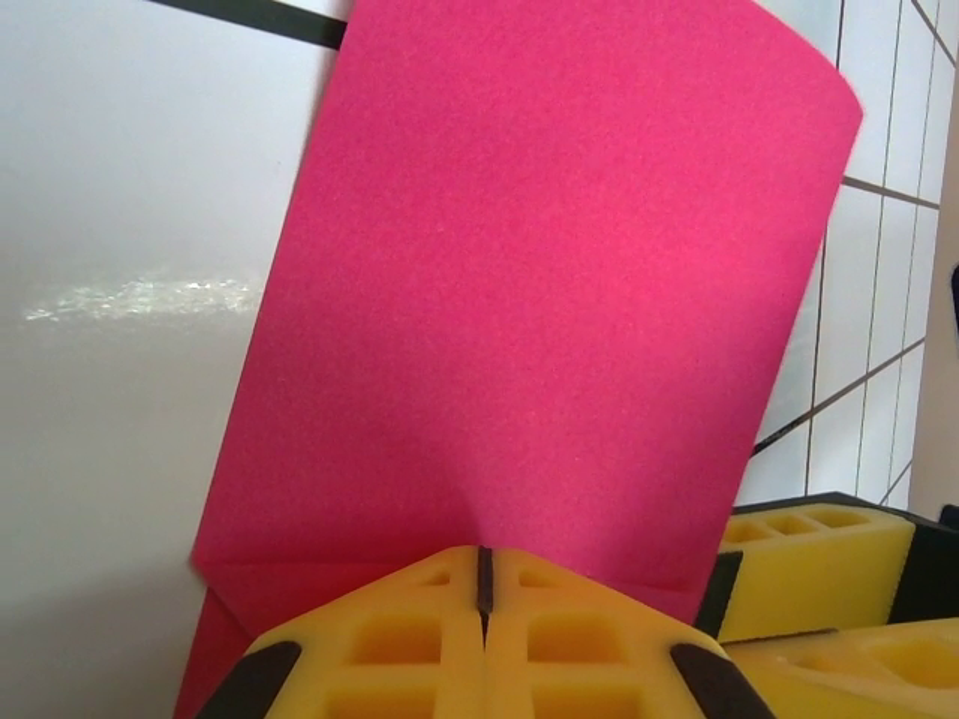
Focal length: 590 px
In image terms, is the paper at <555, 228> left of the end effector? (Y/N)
N
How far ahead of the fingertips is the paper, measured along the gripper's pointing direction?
3.3 cm
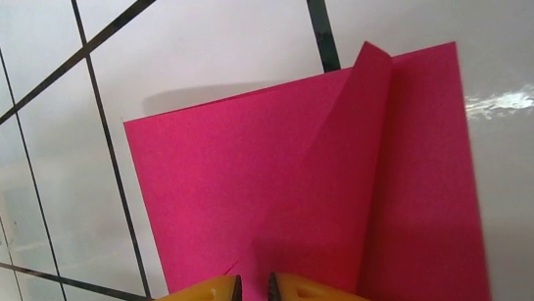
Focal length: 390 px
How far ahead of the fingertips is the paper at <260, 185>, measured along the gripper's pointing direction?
1.2 cm
